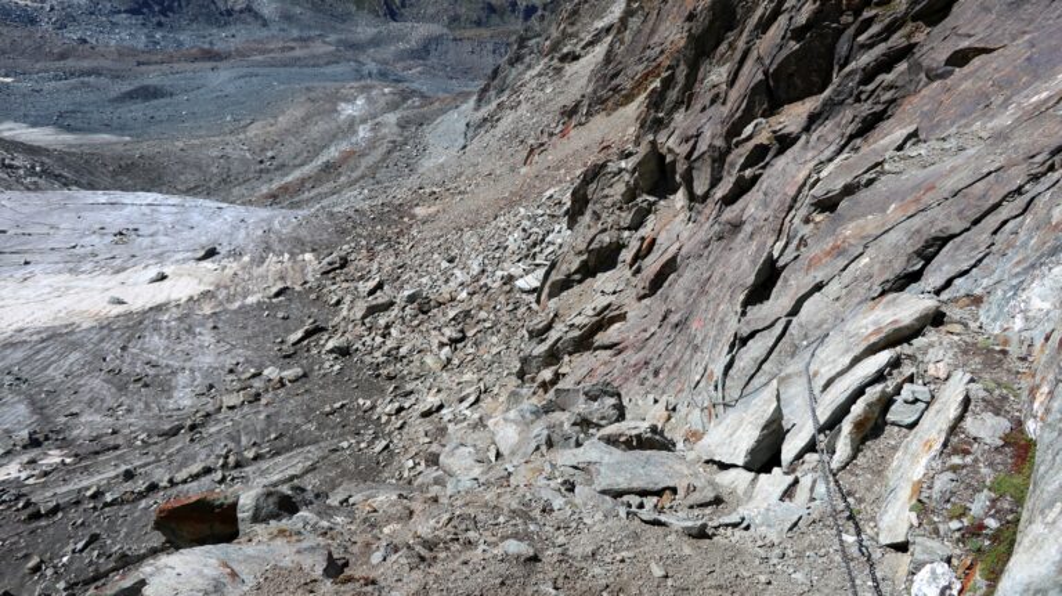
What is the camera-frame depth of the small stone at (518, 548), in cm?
614.5
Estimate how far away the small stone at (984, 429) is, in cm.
494.1
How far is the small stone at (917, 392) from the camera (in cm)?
568.4
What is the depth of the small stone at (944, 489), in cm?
482.4
